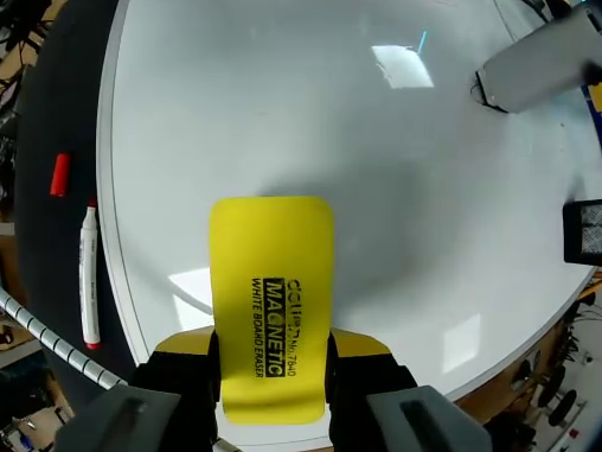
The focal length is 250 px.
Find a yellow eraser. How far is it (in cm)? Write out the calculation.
Location: (270, 243)
Edges: (213, 310), (330, 310)
Apparent size = 330 - 213 = 117 px
Actual size: about 4.4 cm
Distance = focal length * actual size / apparent size = 250 * 4.4 / 117 = 9.4 cm
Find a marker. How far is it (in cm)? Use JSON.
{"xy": [89, 234], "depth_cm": 15.7}
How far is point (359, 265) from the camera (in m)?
0.152
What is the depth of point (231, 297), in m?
0.089
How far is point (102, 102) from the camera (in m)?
0.164
